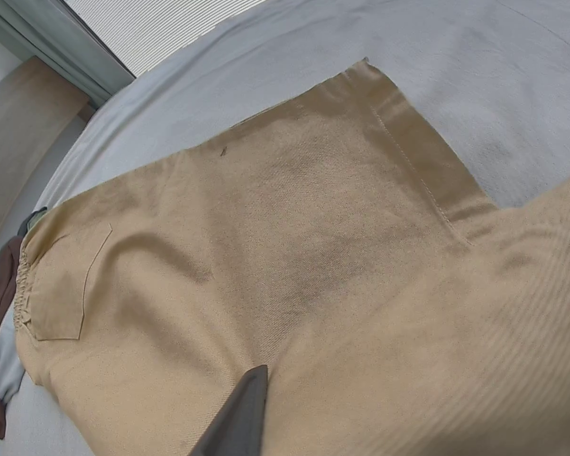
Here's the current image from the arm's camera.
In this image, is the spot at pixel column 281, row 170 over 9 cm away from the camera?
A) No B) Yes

B) Yes

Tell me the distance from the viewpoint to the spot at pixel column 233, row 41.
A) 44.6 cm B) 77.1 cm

A) 44.6 cm

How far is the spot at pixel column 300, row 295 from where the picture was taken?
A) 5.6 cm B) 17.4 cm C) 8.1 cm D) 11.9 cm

D) 11.9 cm

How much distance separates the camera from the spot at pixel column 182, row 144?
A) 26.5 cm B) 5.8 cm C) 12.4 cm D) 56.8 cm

A) 26.5 cm

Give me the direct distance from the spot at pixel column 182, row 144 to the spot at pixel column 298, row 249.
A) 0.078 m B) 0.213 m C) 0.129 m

B) 0.213 m

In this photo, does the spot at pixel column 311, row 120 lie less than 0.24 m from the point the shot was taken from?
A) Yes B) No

A) Yes

